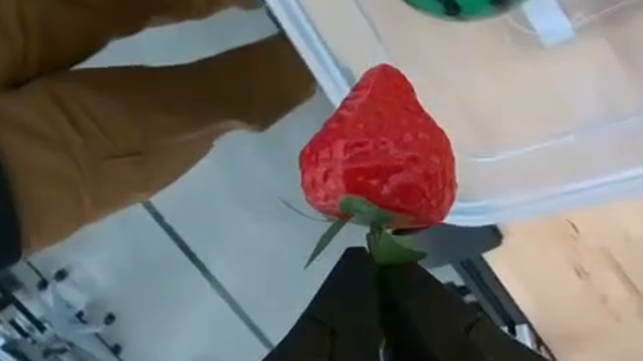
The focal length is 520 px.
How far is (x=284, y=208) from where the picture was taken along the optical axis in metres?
1.45

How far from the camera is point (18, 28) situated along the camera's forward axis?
0.61m

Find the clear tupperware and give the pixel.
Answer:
(598, 144)

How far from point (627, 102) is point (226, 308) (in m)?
1.83

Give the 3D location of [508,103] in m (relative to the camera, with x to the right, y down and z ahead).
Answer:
(0.079, -0.032, 0.218)

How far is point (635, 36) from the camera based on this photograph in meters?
0.18

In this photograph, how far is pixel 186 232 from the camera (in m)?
1.77

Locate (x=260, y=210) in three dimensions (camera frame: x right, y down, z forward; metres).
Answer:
(-0.175, 0.086, 1.512)

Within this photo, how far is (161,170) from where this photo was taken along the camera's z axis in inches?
29.07

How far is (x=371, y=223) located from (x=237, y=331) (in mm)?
1935

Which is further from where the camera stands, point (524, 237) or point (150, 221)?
point (150, 221)

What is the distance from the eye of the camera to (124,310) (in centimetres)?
235.4

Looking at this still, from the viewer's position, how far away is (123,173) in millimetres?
682

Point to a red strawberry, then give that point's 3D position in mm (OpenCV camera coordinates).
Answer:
[377,152], at (11, -6, 102)

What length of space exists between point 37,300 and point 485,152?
2.58m

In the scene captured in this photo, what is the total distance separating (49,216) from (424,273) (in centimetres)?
61.7

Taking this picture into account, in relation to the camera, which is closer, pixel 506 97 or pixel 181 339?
pixel 506 97

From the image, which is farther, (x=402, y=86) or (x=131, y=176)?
(x=131, y=176)

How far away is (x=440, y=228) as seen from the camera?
0.27m
